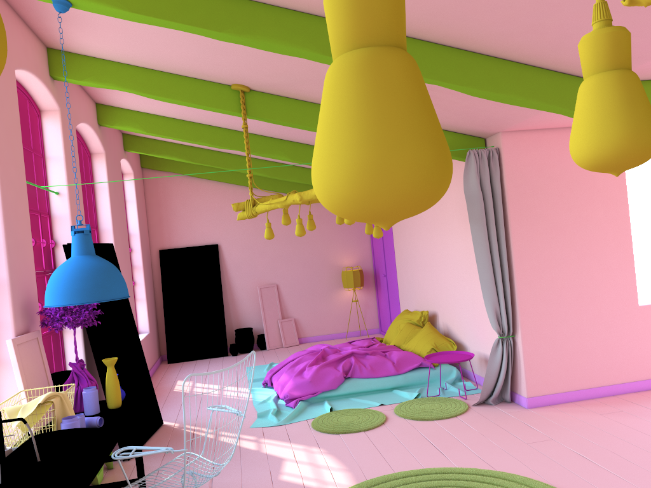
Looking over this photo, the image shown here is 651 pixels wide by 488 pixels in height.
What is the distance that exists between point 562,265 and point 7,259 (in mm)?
5220

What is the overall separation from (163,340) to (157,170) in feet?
11.1

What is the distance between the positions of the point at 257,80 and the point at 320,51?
1749 mm

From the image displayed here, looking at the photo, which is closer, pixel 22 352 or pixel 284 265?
pixel 22 352

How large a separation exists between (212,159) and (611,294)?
6.40 metres

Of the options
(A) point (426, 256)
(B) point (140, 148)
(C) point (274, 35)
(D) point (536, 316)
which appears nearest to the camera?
(C) point (274, 35)

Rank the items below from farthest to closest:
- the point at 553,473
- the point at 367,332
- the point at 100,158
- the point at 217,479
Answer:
the point at 367,332, the point at 100,158, the point at 217,479, the point at 553,473

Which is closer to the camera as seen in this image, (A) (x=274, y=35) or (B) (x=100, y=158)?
(A) (x=274, y=35)

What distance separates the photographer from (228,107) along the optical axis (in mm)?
5806

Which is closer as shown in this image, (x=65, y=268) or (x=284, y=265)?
(x=65, y=268)

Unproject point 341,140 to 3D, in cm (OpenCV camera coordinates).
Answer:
(1, -7, 37)

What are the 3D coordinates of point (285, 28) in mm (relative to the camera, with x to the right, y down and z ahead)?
(-278, -1529, 3876)

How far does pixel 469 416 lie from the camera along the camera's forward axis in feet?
19.2

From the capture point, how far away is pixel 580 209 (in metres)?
6.07

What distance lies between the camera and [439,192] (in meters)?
0.39

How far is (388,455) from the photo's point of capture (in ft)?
16.4

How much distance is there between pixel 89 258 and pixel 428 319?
18.8ft

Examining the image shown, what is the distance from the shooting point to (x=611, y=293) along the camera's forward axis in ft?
20.1

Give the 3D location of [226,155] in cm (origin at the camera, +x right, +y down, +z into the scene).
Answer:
(-168, -162, 957)

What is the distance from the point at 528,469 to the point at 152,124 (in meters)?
6.11

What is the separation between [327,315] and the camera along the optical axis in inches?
461

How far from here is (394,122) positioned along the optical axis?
36cm

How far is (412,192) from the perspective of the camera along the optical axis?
1.21 ft
